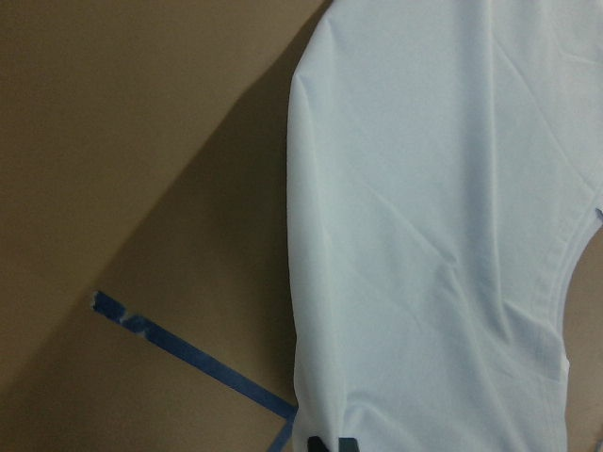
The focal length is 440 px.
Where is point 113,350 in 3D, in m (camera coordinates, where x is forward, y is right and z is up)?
(0.241, -0.104, -0.067)

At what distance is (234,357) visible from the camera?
0.902 ft

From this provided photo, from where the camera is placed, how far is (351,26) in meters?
0.291

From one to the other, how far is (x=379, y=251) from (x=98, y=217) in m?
0.188

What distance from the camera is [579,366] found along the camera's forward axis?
46.4cm

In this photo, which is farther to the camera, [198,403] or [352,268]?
[352,268]

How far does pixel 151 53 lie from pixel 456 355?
31.8cm

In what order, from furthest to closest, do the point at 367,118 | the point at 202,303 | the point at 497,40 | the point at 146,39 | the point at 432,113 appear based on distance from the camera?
the point at 497,40 > the point at 432,113 > the point at 367,118 > the point at 202,303 > the point at 146,39

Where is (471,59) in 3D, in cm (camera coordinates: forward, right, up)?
(34.5, 13.4, 13.3)

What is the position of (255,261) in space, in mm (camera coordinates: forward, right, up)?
(276, -29, -21)

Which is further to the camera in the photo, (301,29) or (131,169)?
(301,29)

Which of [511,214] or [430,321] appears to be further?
[511,214]

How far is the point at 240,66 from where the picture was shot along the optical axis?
10.25 inches

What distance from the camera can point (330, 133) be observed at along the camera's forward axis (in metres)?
0.291

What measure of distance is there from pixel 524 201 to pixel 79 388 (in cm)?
37.1

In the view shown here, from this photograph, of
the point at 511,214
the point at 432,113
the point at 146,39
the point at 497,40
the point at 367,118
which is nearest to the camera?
the point at 146,39

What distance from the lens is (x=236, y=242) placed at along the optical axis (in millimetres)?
269

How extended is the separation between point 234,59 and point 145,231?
0.112 metres

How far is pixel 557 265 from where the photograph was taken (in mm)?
424

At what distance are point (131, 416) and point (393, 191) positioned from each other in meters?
0.224

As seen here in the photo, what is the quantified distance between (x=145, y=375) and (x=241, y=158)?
138mm

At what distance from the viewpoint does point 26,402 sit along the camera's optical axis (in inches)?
8.79

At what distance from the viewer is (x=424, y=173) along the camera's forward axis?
334 mm
